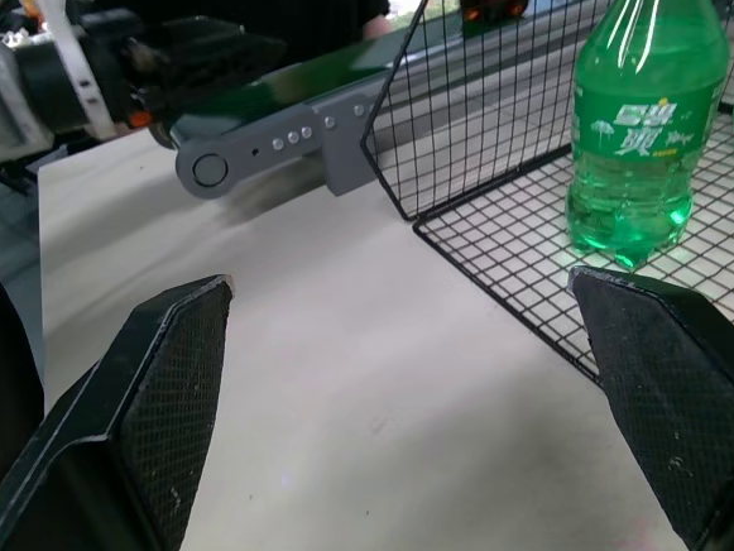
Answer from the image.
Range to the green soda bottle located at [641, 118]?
21.3 centimeters
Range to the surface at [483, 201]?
33.4 centimeters
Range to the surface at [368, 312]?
27.1 centimeters
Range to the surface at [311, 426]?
22.5 centimeters
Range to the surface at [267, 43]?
28.2 centimeters
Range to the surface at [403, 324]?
26.1 centimeters
